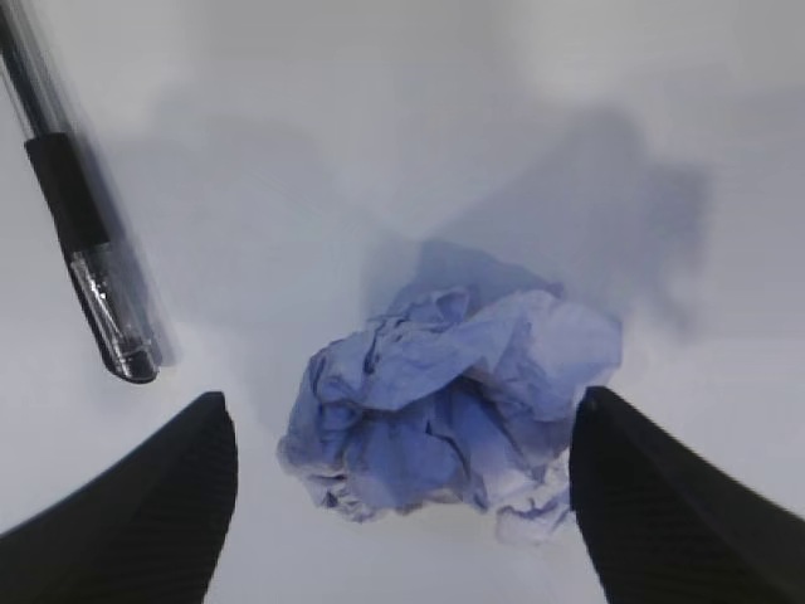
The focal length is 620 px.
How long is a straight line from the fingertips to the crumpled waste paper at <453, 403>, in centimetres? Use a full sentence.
Measured at the fingertips, my distance to the crumpled waste paper at <453, 403> is 1.1 cm.
